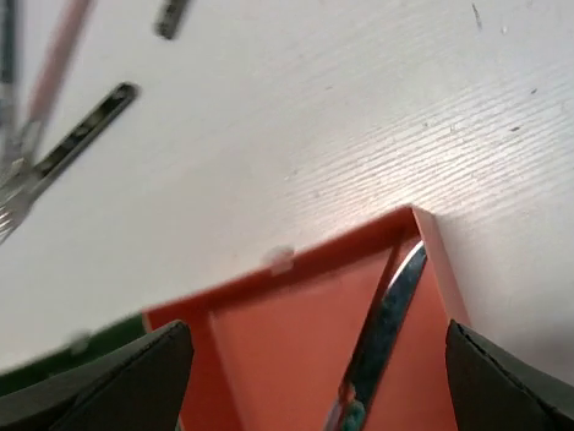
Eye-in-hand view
[request] What's the sideways correction so the jaws line up with the fork at (1, 212)?
A: 29.8 centimeters left B: 29.8 centimeters right
[reply] A
[request] Looking down the gripper's axis, how far ahead of the tips is the fork at (1, 212)?
A: 23.4 centimeters B: 36.4 centimeters C: 56.6 centimeters
[reply] A
